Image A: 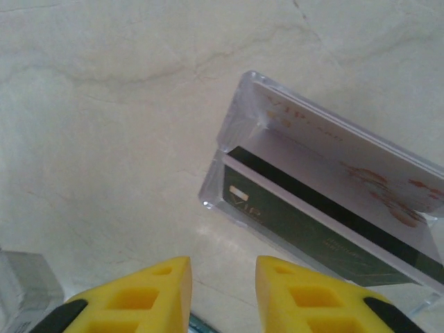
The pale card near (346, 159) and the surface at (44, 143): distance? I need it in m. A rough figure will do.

0.25 m.

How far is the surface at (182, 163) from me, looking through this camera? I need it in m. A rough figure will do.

0.19 m.

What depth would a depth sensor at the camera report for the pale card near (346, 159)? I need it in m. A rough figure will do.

0.11 m.

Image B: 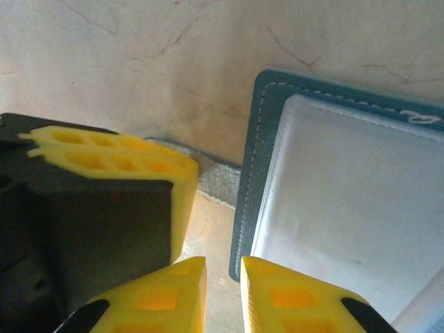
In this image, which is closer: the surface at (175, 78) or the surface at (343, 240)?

The surface at (343, 240).

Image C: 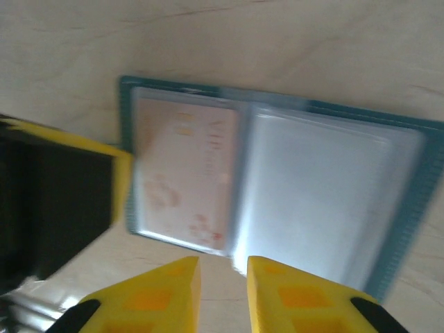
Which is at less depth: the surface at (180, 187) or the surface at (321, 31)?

The surface at (321, 31).

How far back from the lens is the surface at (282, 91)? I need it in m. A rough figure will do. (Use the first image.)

0.09 m.

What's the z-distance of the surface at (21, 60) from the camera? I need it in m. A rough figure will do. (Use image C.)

0.16 m.

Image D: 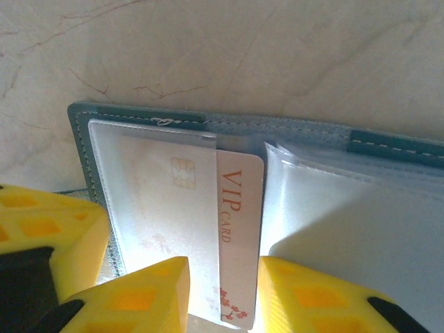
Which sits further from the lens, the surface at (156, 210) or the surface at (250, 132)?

The surface at (156, 210).

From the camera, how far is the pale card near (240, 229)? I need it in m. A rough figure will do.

0.09 m.

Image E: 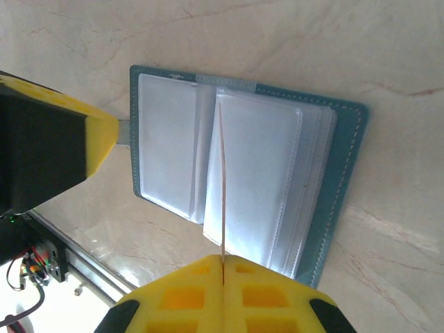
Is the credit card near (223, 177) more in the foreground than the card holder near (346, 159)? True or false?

False.

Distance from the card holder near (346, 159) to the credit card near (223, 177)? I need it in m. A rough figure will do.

0.06 m.

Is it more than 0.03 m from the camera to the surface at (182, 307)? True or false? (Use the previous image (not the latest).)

True.

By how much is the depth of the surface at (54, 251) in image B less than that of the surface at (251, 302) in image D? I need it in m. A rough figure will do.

0.05 m.

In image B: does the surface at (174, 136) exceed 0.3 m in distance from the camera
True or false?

False.

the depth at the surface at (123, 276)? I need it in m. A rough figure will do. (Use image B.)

0.08 m.

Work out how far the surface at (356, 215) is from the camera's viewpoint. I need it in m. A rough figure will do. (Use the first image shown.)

0.10 m.

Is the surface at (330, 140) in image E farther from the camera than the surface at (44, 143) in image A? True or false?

False.

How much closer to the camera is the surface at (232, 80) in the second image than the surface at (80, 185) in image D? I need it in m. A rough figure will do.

0.04 m.

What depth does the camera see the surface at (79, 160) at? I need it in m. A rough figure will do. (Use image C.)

0.11 m.

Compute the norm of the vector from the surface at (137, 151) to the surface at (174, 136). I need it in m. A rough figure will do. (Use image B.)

0.03 m.

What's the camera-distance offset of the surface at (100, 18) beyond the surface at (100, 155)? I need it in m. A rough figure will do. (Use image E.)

0.05 m.

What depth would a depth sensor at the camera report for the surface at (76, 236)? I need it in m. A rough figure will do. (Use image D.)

0.08 m.

